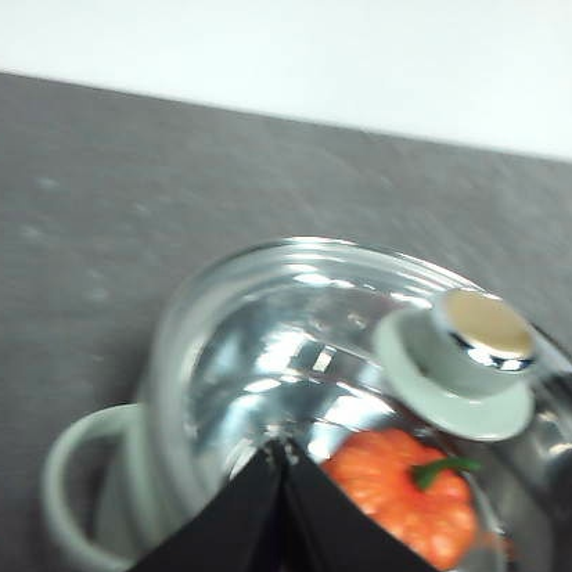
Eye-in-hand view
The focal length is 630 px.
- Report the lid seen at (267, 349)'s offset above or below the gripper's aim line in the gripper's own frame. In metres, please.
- down 0.058 m
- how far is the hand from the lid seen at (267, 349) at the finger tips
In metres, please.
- 0.214 m
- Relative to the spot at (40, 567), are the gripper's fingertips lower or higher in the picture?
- higher
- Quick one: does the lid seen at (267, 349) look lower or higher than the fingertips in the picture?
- higher
